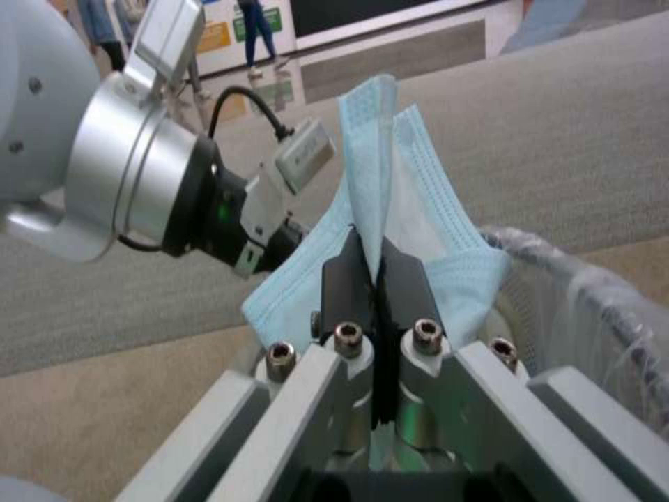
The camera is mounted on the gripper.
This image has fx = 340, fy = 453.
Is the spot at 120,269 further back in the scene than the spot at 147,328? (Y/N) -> Y.
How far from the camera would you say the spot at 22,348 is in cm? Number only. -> 89
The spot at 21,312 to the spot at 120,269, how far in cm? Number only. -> 28
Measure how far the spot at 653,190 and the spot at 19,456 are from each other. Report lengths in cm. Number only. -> 149
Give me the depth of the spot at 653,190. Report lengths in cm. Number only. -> 84
